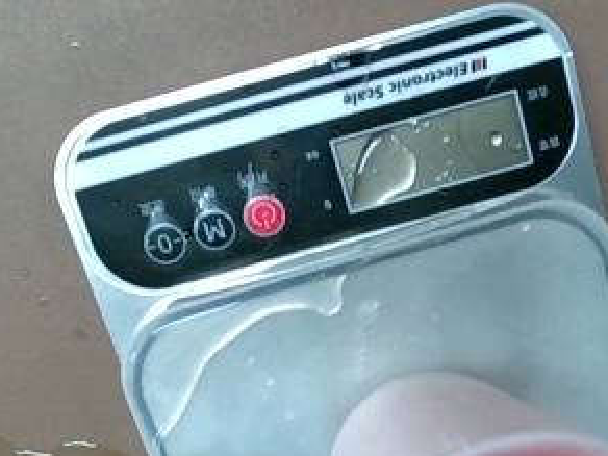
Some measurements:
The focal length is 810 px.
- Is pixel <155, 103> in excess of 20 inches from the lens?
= No
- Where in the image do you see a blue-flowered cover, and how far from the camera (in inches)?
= Can't see any blue-flowered cover
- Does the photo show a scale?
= Yes
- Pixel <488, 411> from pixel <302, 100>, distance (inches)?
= 3.8
